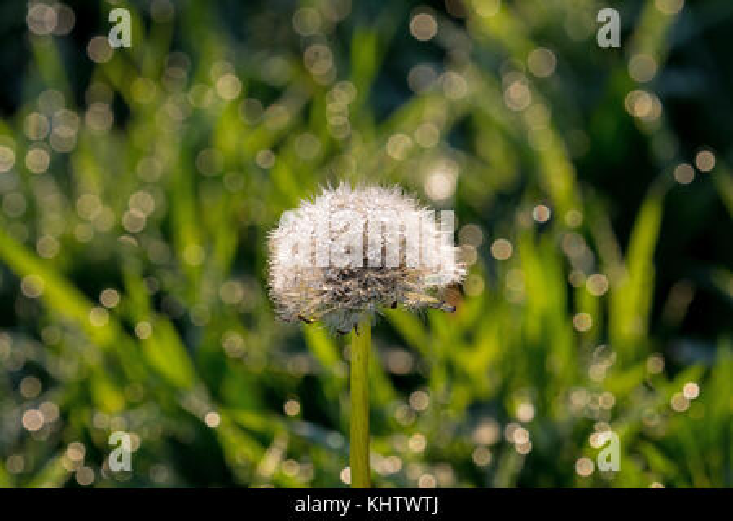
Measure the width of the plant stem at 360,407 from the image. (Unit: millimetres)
3mm.
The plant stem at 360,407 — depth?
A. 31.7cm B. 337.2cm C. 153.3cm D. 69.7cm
A
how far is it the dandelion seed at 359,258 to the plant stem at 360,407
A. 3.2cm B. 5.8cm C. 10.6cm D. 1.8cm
A
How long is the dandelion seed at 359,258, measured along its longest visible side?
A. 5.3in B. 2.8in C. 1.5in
C
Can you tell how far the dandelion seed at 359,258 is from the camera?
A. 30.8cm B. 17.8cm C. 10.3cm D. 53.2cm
A
